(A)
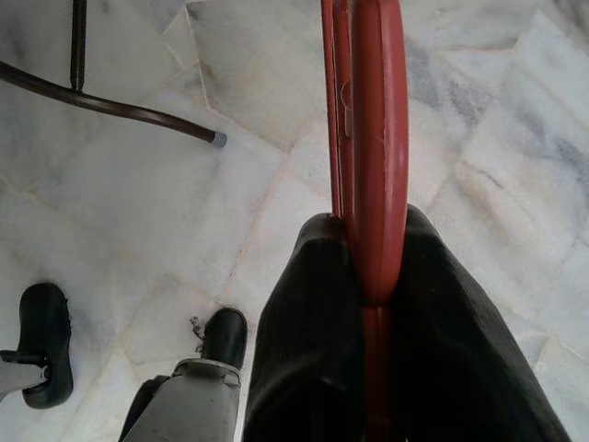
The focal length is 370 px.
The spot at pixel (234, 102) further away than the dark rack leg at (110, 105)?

yep

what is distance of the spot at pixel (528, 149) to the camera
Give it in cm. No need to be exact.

Seen from the camera, the spot at pixel (528, 149) lies at a depth of 73 centimeters.

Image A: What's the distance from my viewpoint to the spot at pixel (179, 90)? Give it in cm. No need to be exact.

The distance between the camera and the spot at pixel (179, 90) comes out to 66 centimeters.

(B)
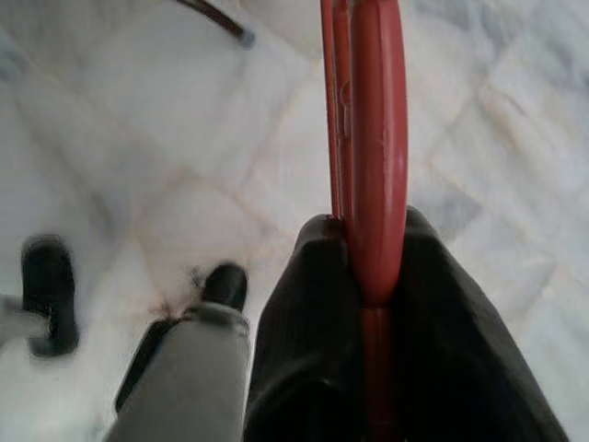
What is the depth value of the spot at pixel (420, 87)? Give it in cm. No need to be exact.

Relative to the camera, the spot at pixel (420, 87) sits at a depth of 69 centimeters.

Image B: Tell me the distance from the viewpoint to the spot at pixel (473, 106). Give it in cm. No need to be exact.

Relative to the camera, the spot at pixel (473, 106) sits at a depth of 71 centimeters.

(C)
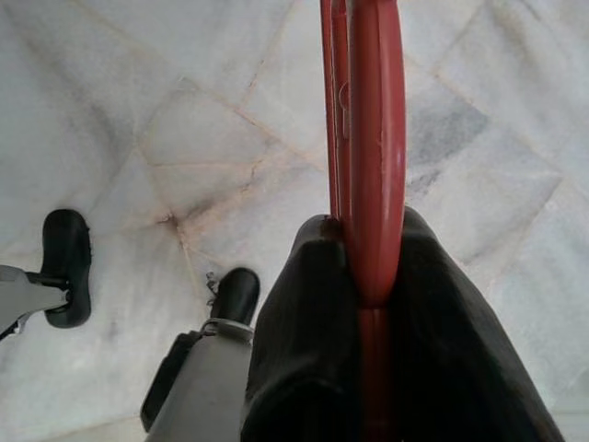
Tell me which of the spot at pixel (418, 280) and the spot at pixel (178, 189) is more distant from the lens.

Seen from the camera, of the spot at pixel (418, 280) and the spot at pixel (178, 189) the further one is the spot at pixel (178, 189).

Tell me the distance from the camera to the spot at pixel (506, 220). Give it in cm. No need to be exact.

As far as I can tell, the spot at pixel (506, 220) is 70 centimeters from the camera.

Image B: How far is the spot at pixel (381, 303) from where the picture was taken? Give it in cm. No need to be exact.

The spot at pixel (381, 303) appears at a camera distance of 6 centimeters.

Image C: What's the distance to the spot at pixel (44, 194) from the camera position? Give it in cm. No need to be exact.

Seen from the camera, the spot at pixel (44, 194) lies at a depth of 61 centimeters.

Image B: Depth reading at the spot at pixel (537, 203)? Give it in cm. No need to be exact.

From where the picture was taken, the spot at pixel (537, 203) is about 71 centimeters away.

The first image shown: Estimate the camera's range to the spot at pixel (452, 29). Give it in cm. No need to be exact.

The spot at pixel (452, 29) has a depth from the camera of 74 centimeters.

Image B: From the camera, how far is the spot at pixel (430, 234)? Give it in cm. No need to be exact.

The estimated depth of the spot at pixel (430, 234) from the camera is 7 centimeters.

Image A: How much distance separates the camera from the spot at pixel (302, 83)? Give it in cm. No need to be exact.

The spot at pixel (302, 83) appears at a camera distance of 69 centimeters.

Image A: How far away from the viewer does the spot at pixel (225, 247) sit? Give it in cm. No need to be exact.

The spot at pixel (225, 247) sits 64 centimeters from the camera.

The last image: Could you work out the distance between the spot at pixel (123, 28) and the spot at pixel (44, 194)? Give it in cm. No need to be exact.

The segment joining the spot at pixel (123, 28) and the spot at pixel (44, 194) has a length of 30 centimeters.

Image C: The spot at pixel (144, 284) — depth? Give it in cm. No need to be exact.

Along the camera's viewing axis, the spot at pixel (144, 284) is 63 centimeters out.

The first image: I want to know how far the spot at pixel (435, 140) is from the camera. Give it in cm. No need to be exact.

Measured from the camera, the spot at pixel (435, 140) is 71 centimeters away.

